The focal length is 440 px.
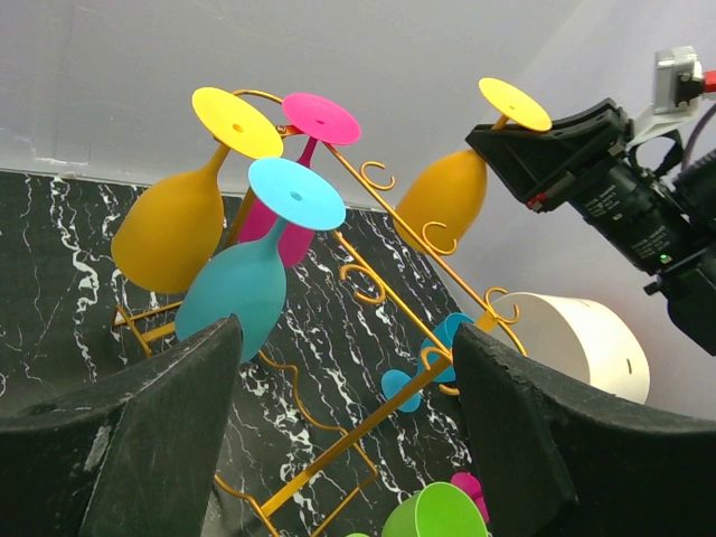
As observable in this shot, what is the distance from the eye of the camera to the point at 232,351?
139 millimetres

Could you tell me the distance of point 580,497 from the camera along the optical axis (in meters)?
0.066

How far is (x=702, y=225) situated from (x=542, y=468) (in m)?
0.388

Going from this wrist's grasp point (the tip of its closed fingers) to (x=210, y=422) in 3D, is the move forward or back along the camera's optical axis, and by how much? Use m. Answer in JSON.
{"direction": "back", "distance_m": 0.031}

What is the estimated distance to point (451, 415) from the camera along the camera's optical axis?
2.402 feet

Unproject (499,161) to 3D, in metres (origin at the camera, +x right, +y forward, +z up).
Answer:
(0.139, 0.405, 0.102)

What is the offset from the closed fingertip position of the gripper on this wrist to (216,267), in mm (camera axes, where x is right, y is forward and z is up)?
(-102, 191, 22)

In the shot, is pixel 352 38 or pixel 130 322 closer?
pixel 130 322

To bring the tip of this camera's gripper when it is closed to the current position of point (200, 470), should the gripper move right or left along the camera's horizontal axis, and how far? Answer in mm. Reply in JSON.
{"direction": "left", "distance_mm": 36}

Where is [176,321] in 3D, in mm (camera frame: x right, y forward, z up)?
(-146, 369, -42)

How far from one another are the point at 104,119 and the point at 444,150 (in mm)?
705

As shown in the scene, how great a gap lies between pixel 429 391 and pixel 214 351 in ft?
2.201

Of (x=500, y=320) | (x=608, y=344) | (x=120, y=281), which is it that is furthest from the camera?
(x=608, y=344)

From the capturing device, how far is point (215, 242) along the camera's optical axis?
1.249 ft

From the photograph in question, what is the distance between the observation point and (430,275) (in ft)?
3.240

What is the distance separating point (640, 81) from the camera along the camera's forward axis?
2.417 feet

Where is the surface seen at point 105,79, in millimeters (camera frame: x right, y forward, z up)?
(-336, 596, 264)

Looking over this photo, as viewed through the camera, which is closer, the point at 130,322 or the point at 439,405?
the point at 130,322

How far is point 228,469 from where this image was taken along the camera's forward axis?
492mm

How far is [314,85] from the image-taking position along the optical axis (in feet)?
2.466

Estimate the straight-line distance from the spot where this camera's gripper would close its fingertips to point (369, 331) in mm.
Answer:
622

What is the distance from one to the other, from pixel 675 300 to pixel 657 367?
45.0cm

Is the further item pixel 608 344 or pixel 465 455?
pixel 465 455

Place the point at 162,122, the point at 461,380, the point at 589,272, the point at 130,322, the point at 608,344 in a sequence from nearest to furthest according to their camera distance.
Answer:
1. the point at 461,380
2. the point at 130,322
3. the point at 608,344
4. the point at 162,122
5. the point at 589,272

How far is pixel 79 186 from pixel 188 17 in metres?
0.290

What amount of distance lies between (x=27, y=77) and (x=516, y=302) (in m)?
0.747

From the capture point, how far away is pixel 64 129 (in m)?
0.620
